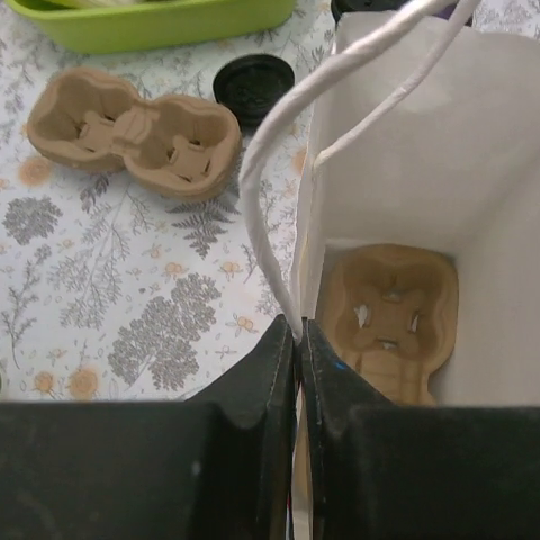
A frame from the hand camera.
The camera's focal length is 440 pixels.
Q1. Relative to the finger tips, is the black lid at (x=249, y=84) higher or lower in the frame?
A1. higher

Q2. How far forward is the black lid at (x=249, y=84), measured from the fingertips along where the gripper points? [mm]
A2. about 410 mm

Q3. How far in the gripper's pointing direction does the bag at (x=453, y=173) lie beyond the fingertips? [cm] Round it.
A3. about 12 cm

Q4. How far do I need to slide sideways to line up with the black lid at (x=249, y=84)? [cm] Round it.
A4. left: 6 cm

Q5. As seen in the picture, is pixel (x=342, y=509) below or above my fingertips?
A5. below

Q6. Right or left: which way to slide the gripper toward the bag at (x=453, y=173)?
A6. right

